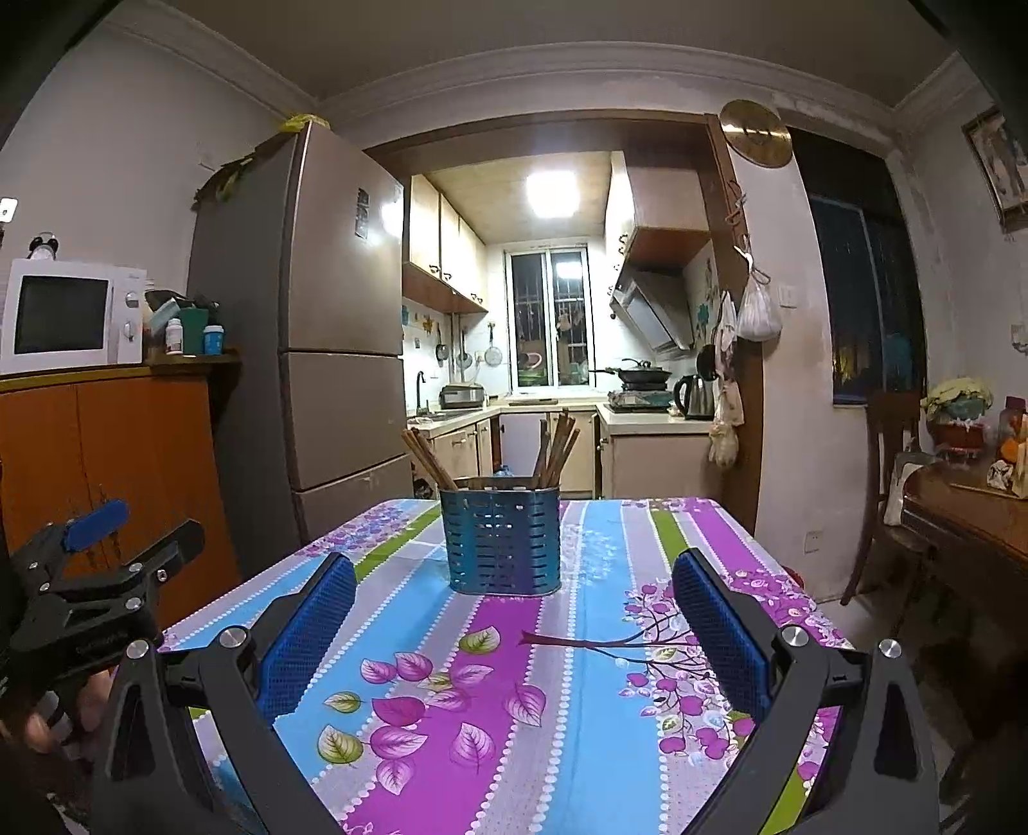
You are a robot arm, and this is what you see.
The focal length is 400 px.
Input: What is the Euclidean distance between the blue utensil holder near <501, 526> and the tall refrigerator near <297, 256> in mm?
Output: 834 mm
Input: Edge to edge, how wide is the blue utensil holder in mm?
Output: 139 mm
